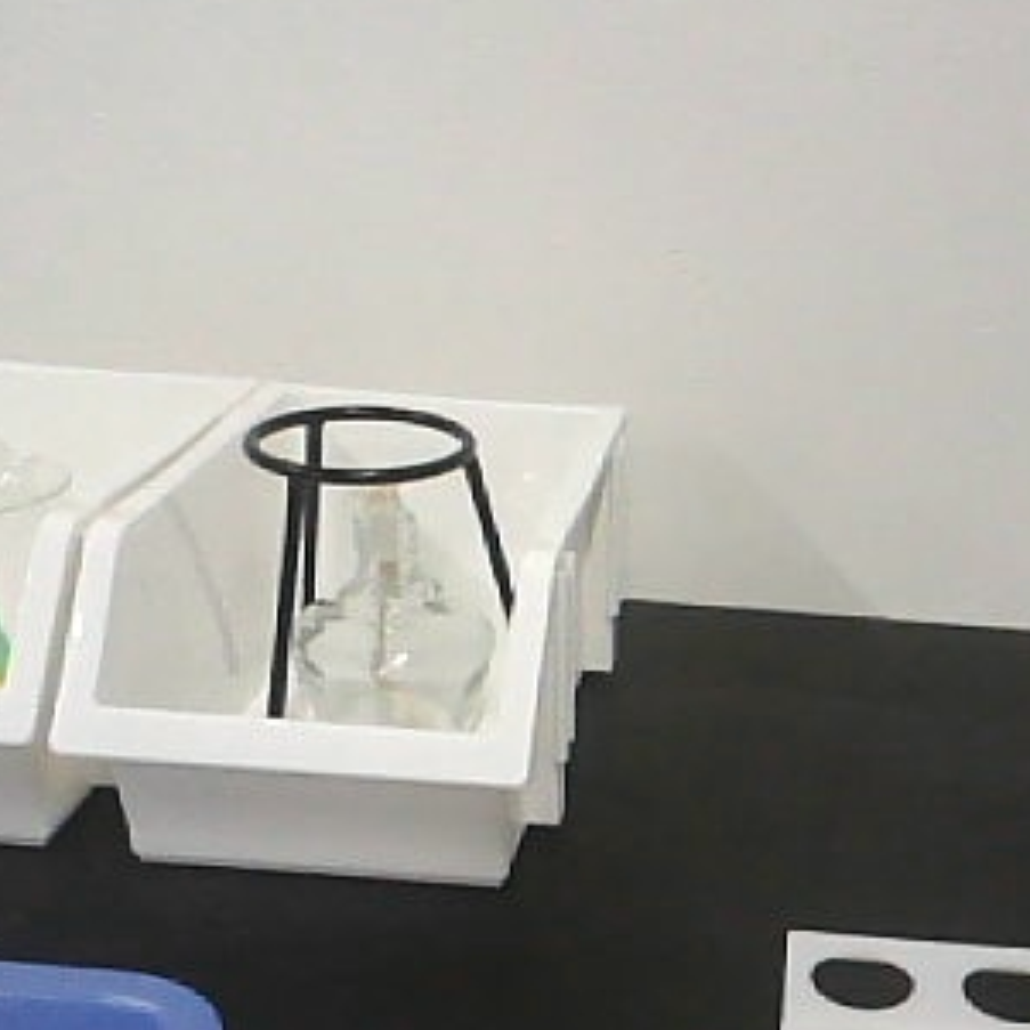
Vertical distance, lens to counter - 32 centimeters
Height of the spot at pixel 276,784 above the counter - 4 centimeters
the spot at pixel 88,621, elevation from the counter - 9 centimeters
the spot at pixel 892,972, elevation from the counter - 10 centimeters
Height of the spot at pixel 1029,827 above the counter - 0 centimeters
